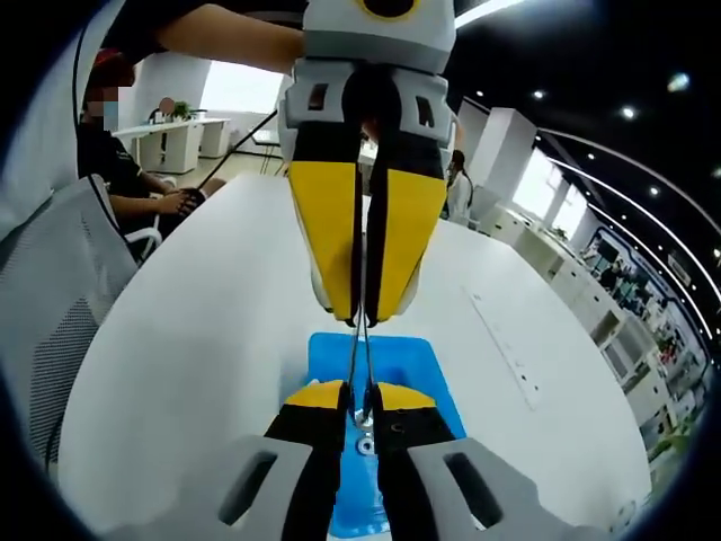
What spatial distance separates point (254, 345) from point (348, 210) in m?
0.21

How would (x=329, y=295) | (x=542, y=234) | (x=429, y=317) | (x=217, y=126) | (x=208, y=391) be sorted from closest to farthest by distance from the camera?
(x=329, y=295) < (x=208, y=391) < (x=429, y=317) < (x=542, y=234) < (x=217, y=126)

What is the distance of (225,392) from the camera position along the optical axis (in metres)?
0.17

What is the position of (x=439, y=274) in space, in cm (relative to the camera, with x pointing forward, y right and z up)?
(48.4, 16.4, 0.3)

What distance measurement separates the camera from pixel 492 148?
331.0 centimetres

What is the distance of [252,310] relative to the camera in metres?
0.26

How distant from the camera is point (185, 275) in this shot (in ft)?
0.84

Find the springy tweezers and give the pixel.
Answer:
(358, 355)

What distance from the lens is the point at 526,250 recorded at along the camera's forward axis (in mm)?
2515

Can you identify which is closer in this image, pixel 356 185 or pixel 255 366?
pixel 356 185

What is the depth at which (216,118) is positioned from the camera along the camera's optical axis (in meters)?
2.82

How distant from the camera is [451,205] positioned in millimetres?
2083

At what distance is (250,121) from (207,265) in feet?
14.80

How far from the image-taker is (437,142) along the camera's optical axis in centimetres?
8.0

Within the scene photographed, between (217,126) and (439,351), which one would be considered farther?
(217,126)

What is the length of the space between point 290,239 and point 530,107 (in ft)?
14.88

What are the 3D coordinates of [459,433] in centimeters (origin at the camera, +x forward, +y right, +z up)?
(15.5, 8.1, -13.1)

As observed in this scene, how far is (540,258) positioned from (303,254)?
315.5 cm
